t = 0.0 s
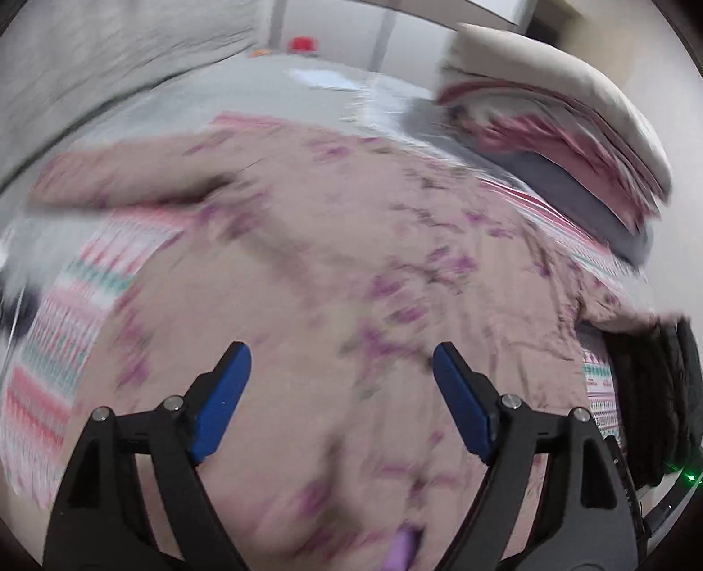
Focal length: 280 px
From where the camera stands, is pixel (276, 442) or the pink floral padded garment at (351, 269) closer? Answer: Pixel (276, 442).
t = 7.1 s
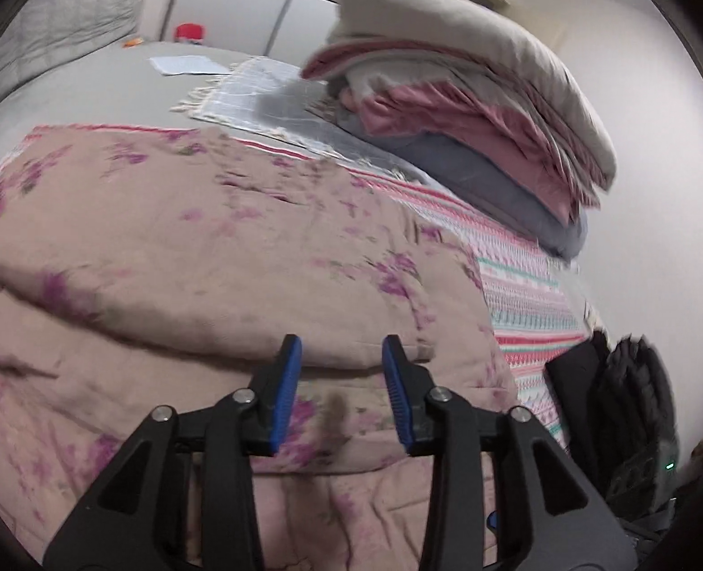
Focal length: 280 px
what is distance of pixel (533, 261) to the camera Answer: About 62.0 cm.
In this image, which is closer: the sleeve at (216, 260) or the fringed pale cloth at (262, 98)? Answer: The sleeve.
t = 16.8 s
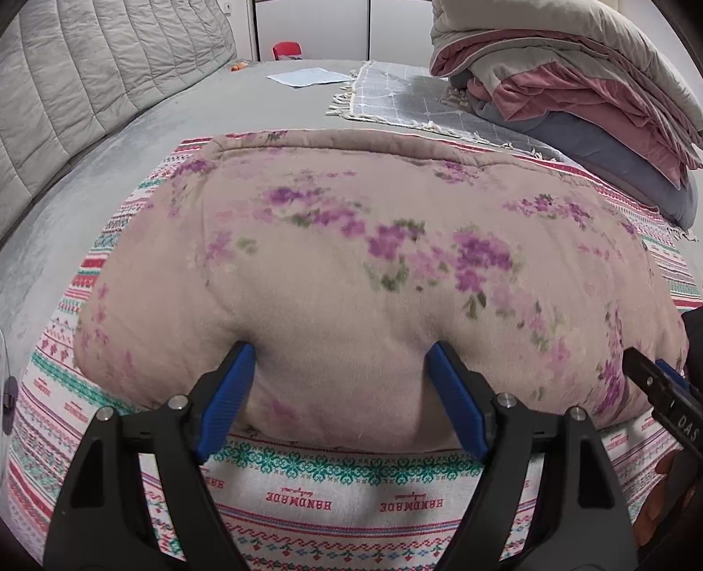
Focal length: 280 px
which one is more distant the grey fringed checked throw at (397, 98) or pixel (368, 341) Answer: The grey fringed checked throw at (397, 98).
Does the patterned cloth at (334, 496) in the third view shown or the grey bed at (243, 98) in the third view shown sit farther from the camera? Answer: The grey bed.
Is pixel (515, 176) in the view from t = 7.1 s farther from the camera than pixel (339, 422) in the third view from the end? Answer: Yep.
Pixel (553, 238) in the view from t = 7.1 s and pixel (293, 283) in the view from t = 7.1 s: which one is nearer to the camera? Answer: Pixel (293, 283) in the view from t = 7.1 s.
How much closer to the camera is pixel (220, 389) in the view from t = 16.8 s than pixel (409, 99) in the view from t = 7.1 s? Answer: 32.7 cm.
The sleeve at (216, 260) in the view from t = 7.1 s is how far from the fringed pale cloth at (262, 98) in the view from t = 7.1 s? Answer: About 54.8 cm.
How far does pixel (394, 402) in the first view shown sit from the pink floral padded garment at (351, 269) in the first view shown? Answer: About 13.4 cm.
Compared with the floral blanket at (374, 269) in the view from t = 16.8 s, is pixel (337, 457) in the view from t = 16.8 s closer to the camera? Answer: Nope.
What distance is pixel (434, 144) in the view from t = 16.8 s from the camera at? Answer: About 25.5 cm.
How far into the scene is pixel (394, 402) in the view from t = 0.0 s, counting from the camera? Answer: About 21.1 cm.
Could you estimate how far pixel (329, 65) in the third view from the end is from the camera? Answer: About 106.4 cm.
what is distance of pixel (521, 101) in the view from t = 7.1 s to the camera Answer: About 41.4 cm.
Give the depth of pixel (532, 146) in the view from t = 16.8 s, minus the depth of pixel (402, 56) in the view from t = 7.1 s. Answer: 6.5 cm.
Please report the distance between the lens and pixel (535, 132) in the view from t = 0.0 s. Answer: About 50.6 cm.
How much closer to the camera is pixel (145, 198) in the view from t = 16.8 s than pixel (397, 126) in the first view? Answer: 33.9 cm.
